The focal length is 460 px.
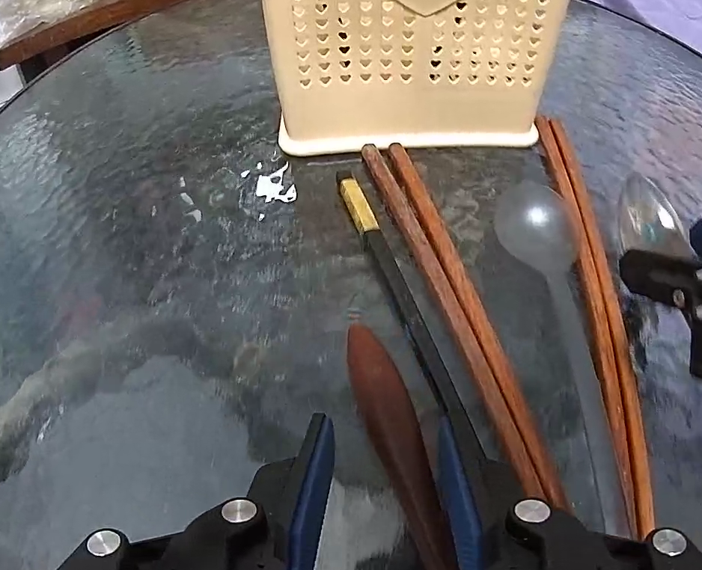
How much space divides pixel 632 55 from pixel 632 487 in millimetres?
398

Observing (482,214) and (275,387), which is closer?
(275,387)

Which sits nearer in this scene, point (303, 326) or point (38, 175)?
point (303, 326)

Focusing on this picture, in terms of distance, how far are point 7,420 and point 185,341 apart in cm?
8.4

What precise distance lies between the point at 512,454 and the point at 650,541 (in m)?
0.060

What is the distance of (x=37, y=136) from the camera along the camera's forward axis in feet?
0.900

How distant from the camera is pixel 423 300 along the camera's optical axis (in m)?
0.161

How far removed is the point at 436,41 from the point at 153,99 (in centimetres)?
20.6

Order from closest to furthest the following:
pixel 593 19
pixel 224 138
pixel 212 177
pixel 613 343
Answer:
1. pixel 613 343
2. pixel 212 177
3. pixel 224 138
4. pixel 593 19

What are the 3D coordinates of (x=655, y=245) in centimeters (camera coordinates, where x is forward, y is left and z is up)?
(15.4, -12.1, 1.7)

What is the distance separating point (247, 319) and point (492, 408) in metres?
0.088

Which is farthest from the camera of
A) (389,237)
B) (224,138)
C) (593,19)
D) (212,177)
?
(593,19)

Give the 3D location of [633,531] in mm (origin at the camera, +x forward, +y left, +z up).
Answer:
(100, -81, -71)

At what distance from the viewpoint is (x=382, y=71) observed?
0.611 feet

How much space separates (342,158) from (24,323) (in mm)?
167

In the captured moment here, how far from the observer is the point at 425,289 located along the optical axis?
0.164 m

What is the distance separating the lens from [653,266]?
0.137m

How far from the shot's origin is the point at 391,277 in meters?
0.165

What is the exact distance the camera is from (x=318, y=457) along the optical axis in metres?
0.095

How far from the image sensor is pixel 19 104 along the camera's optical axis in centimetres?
32.8

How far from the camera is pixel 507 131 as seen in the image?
0.214m

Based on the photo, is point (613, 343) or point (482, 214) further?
point (482, 214)

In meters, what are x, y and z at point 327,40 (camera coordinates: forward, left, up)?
(0.173, 0.012, 0.102)
